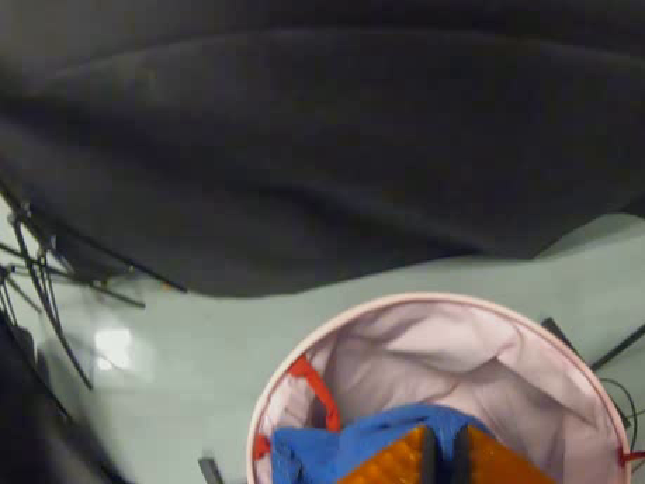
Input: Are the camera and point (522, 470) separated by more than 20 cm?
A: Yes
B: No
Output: B
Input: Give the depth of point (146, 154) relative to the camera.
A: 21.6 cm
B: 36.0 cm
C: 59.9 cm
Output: C
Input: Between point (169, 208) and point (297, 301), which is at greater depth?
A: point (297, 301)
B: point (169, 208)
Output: A
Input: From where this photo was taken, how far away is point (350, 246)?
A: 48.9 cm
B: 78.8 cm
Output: B
